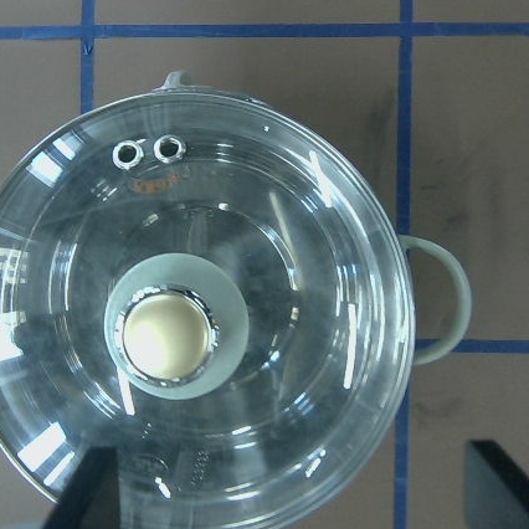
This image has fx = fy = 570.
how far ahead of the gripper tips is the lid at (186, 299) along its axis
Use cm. 9.2
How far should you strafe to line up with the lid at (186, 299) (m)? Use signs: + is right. -0.037
